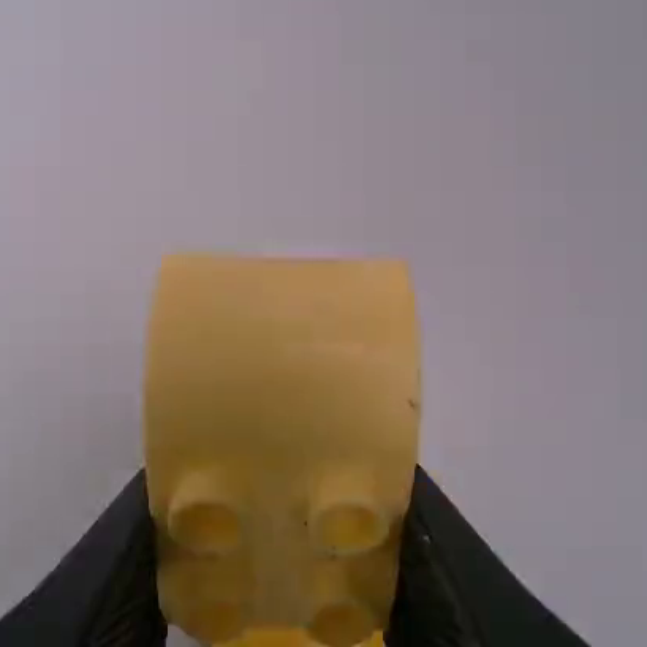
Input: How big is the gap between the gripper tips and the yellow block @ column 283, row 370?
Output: 0.029 m
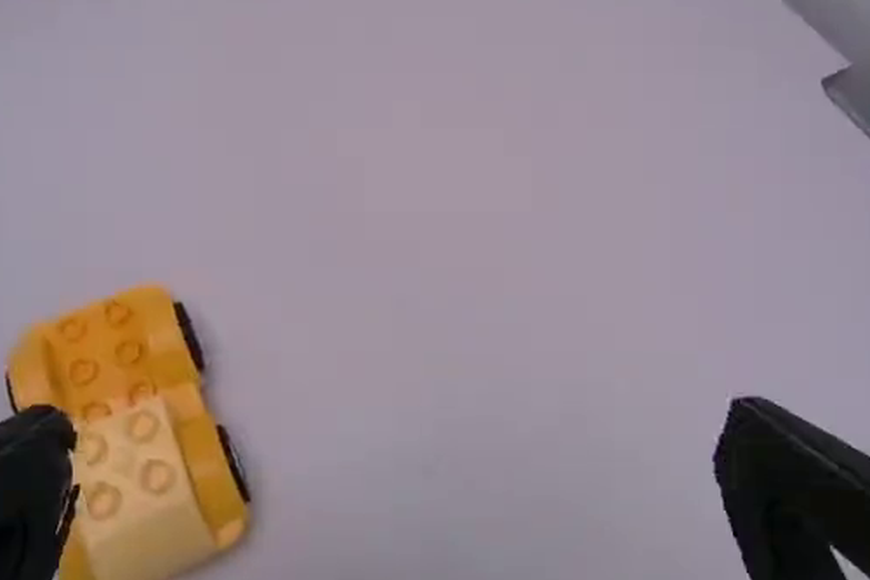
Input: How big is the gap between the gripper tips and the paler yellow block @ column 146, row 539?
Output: 0.141 m
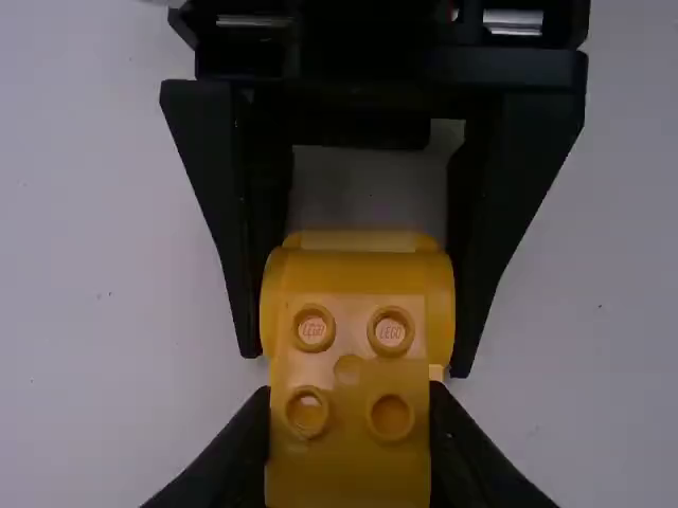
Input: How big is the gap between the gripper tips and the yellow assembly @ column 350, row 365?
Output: 0.014 m
